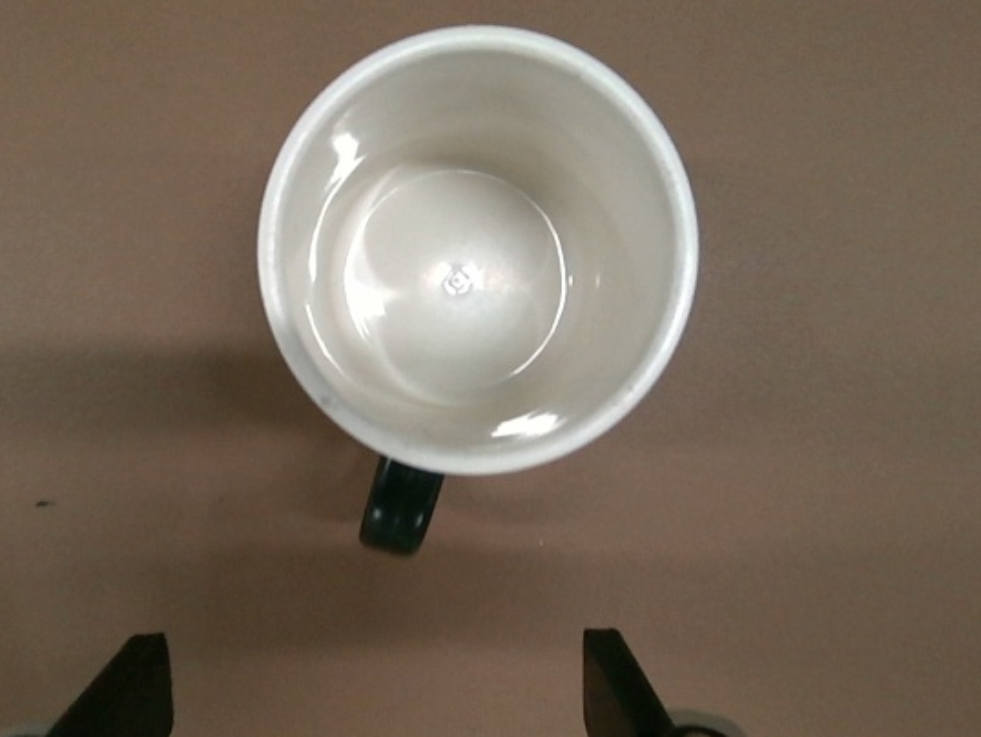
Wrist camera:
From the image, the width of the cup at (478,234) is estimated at 10 centimetres.
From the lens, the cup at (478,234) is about 23 centimetres away.
